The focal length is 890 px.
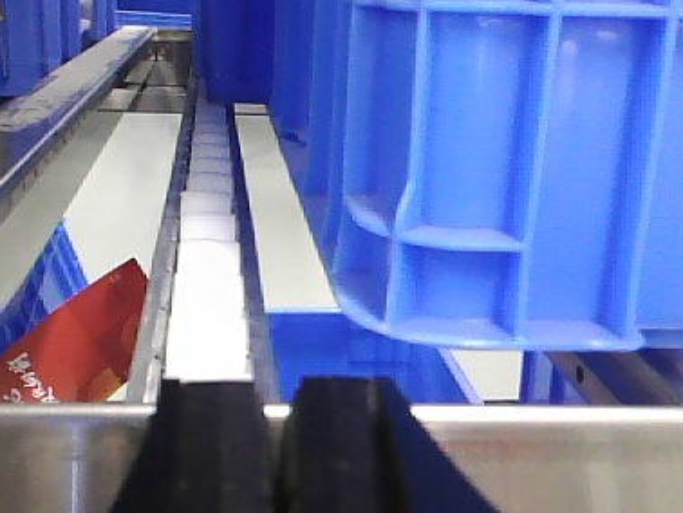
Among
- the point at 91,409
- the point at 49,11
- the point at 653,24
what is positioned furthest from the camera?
the point at 49,11

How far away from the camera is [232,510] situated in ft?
0.275

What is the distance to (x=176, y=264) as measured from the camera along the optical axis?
12.32 inches

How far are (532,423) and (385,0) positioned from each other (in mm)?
109

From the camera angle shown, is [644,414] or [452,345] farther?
[452,345]

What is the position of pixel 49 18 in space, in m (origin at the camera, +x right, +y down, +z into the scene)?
(-0.210, -0.171, 0.621)

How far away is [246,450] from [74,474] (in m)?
0.081

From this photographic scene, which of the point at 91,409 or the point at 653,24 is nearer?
the point at 91,409

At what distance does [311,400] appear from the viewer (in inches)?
4.19

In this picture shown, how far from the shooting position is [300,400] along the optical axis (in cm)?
10.7

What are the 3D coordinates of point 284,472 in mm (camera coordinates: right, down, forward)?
(-6, 22, 94)

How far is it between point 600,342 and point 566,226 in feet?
0.099

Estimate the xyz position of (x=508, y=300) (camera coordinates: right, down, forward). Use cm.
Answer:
(4.2, 1.1, 23.1)

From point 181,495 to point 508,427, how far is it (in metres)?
0.104

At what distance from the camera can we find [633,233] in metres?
0.227

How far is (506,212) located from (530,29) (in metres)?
0.045

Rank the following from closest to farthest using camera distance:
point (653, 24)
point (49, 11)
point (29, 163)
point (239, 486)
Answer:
point (239, 486) < point (653, 24) < point (29, 163) < point (49, 11)

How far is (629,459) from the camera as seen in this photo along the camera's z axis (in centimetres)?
18.1

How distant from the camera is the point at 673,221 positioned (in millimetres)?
233

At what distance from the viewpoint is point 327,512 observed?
86 mm

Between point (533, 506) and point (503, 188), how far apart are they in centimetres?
8.0

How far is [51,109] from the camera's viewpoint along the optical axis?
0.441m
